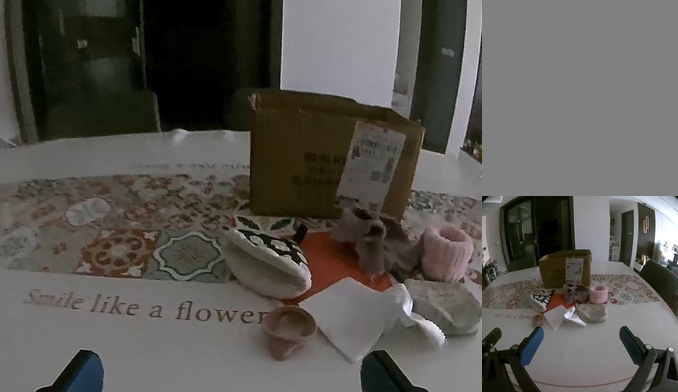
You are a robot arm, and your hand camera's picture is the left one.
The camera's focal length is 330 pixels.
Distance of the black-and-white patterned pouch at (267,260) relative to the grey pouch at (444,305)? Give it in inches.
8.0 in.
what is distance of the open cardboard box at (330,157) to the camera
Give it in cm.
41.6 cm.
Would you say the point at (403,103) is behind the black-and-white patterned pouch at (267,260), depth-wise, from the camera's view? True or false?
True.
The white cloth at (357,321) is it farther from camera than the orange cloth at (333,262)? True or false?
False.
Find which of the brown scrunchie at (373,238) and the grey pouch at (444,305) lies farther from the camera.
The brown scrunchie.
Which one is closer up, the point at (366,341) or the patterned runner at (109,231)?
The point at (366,341).
